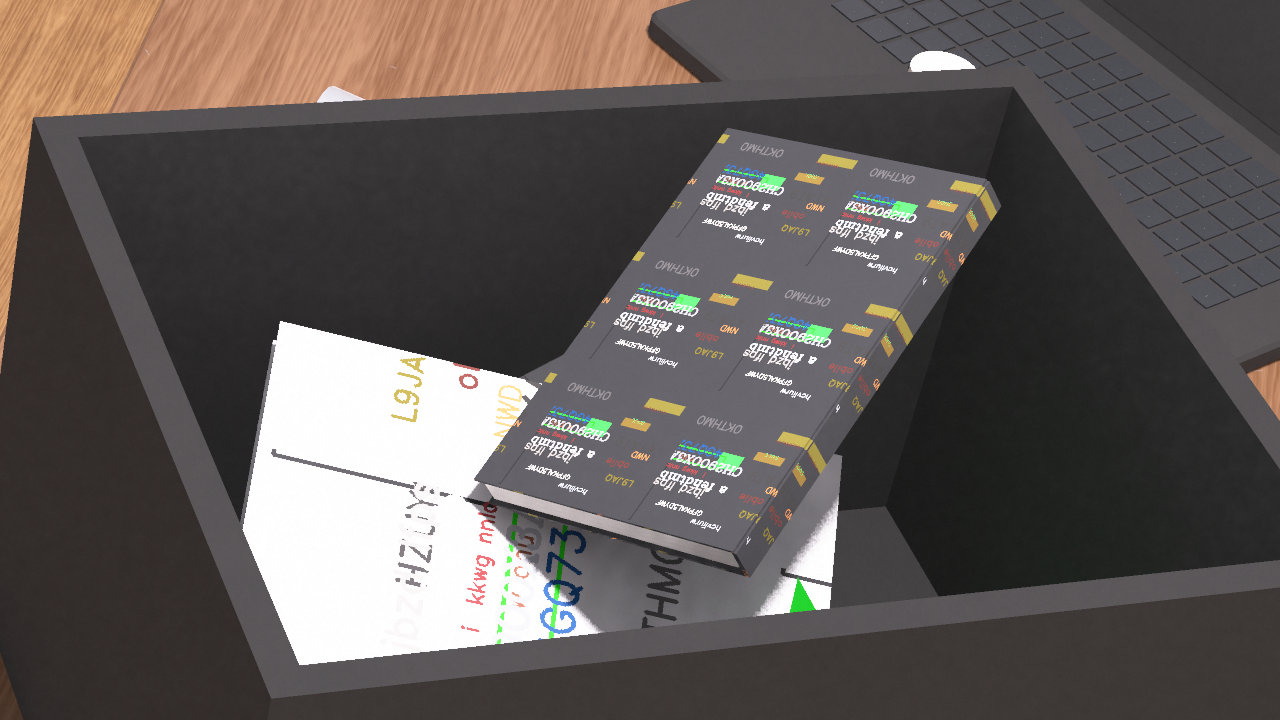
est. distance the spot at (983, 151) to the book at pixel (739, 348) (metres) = 0.21
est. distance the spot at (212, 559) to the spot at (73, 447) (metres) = 0.16
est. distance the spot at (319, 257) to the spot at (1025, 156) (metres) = 0.28
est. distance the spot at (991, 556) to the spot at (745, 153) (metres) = 0.22
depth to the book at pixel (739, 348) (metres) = 1.46
